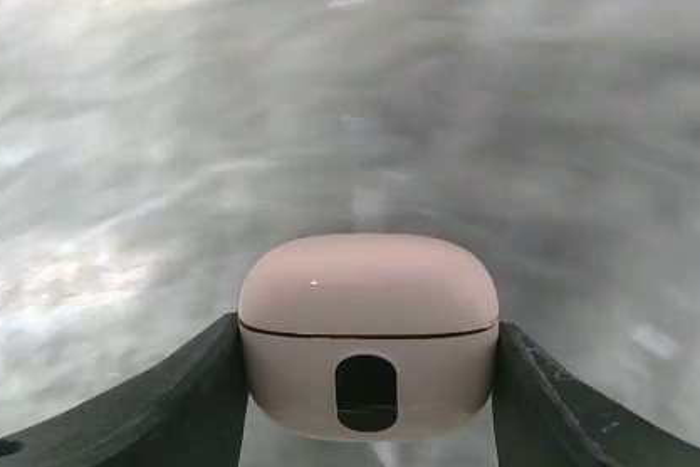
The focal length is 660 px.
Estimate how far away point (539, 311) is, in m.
0.193
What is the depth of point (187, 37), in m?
0.156
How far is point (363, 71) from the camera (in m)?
0.165
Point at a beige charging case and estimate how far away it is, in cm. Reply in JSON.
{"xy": [368, 331], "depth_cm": 12.7}
